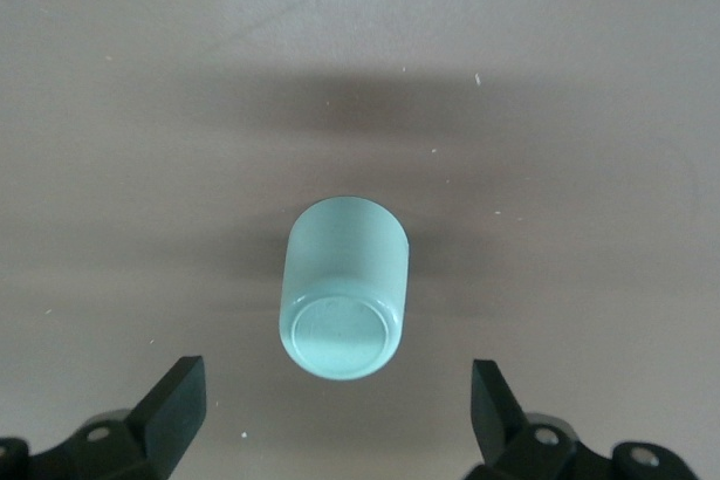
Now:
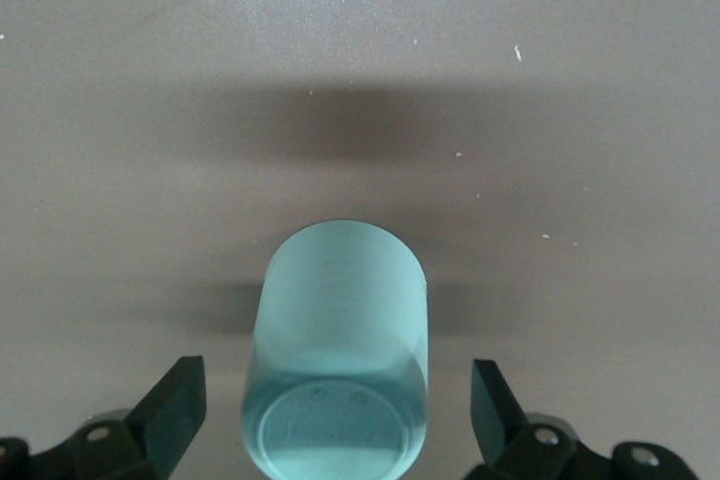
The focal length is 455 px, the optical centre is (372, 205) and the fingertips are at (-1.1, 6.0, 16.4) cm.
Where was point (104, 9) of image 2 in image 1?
[182, 40]
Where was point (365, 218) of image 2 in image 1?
[367, 194]
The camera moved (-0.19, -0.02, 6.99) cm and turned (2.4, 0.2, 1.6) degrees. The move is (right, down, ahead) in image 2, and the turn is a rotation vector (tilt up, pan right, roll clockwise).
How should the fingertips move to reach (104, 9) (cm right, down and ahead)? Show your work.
In image 1: (182, 40)
Lens distortion: small
Without the rotation = (182, 40) rotated by (-2.4, -0.2, -1.6) degrees = (179, 66)
Shift in x = 179 - 104 = 75 px
Pixels from centre = 179 - 372 = -193 px
Depth = (focal length · move right - pixels from centre · move ahead) / shift = (455 · (-0.19) - (-193) · 6.99) / 75 = (-86.45 - (-1349.07)) / 75 = 1262.62 / 75 = 16.8 cm
Right of the camera = (x - centre x) · depth / focal length = (104 - 372) · 16.8 / 455 = -9.9 cm
Down from the camera = (y - centre y) · depth / focal length = (9 - 205) · 16.8 / 455 = -7.2 cm
Offset = (right, down, depth) - fingertips = (-9.9, -7.2, 16.8) - (-1.1, 6.0, 16.4) = (-8.8, -13.2, 0.4) cm
Is that point where the fingertips would close? no
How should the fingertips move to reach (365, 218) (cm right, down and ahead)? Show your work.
In image 1: (367, 194)
Lens distortion: small
Without the rotation = (367, 194) rotated by (-2.4, -0.2, -1.6) degrees = (365, 213)
Shift in y = 213 - 218 = -5 px, too small to triangulate
Estimated depth ≈ 19.6 cm
Right of the camera = (x - centre x) · depth / focal length = (365 - 372) · 19.6 / 455 = -0.3 cm
Down from the camera = (y - centre y) · depth / focal length = (218 - 205) · 19.6 / 455 = 0.6 cm
Offset = (right, down, depth) - fingertips = (-0.3, 0.6, 19.6) - (-1.1, 6.0, 16.4) = (0.8, -5.4, 3.2) cm
Is that point where the fingertips would close? no
